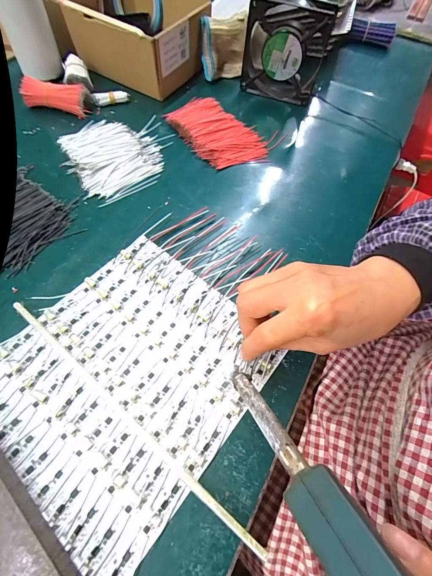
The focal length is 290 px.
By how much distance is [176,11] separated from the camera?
50.5 cm

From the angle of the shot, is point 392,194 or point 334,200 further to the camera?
point 392,194

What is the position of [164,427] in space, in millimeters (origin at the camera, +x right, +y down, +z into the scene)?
(-41, 111, 228)

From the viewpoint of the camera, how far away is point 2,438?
8.49 inches

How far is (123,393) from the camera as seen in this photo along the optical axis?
9.38 inches

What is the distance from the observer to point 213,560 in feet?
0.629

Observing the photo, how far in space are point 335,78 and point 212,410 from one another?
1.973ft

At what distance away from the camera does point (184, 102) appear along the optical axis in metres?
0.475

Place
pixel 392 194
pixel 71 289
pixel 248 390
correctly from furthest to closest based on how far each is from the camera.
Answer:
pixel 392 194 → pixel 71 289 → pixel 248 390

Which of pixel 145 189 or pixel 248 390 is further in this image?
pixel 145 189

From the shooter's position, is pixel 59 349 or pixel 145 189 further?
pixel 145 189

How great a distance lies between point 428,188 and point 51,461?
153.0 centimetres

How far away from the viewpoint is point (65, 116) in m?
0.436

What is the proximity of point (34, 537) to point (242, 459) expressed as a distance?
14.0 centimetres

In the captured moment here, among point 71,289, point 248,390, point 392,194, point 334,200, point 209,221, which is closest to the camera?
point 248,390

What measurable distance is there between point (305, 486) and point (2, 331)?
0.272 metres

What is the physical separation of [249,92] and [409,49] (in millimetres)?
431

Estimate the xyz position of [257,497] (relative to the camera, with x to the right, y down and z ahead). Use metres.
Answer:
(0.031, 0.155, 0.212)

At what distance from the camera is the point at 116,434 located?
223 millimetres

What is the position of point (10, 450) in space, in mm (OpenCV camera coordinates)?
(-152, 120, 212)

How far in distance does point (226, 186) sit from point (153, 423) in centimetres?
29.1

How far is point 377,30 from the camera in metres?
0.610

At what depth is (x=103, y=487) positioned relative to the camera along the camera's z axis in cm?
20.5
